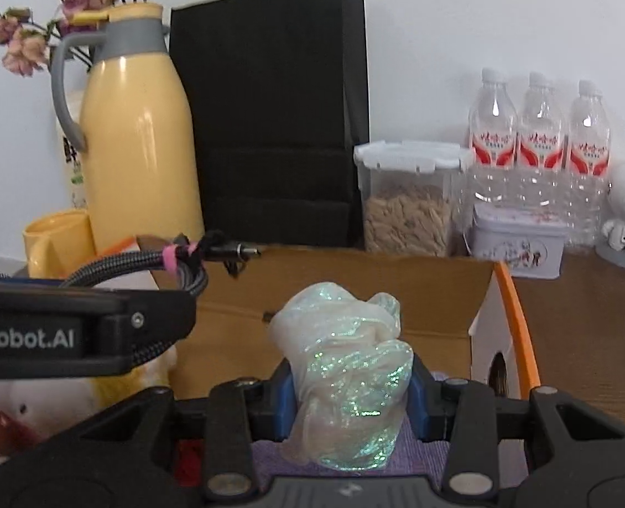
estimated 3D distance, the point at (64,102) to the point at (103,316) (centimeters)	35.1
estimated 3D distance, the point at (174,424) to the point at (206,335) (centimeters)	26.3
estimated 3D distance, the point at (527,305) to the point at (503,221) (centimeters)	9.5
